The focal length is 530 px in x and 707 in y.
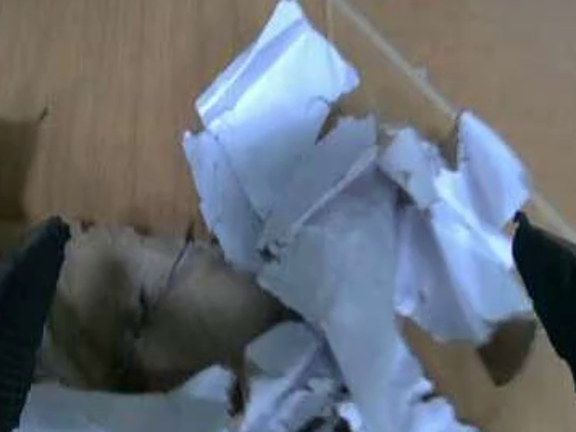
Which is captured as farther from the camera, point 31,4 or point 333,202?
point 31,4

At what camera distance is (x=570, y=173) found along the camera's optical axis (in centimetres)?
21.3

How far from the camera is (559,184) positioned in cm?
21.2

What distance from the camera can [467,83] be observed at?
22.3cm

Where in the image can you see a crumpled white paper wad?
(284, 321)

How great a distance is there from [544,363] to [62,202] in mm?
185

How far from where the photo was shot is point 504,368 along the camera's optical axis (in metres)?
0.19

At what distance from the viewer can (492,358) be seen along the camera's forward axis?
0.19 m

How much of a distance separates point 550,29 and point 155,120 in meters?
0.17

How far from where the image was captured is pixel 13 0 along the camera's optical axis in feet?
0.72

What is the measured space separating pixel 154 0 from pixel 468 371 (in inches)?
6.74

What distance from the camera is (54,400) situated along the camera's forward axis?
0.422ft

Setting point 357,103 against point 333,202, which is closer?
point 333,202

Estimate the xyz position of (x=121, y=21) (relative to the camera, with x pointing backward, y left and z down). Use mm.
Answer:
(-221, 73, -64)

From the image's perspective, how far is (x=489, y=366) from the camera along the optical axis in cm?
19.1

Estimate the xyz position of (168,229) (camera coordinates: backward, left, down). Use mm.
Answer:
(-196, 47, 4)

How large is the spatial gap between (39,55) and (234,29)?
8.5 cm
